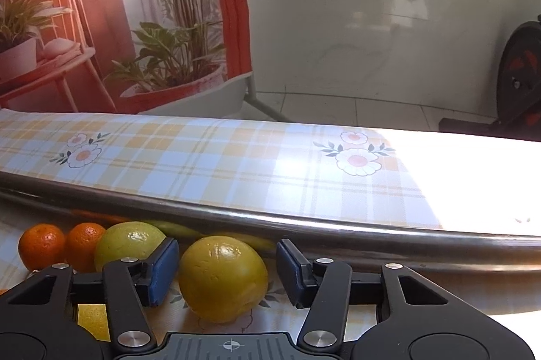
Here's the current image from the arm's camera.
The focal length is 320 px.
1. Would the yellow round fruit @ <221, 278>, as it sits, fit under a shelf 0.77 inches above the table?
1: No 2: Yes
1
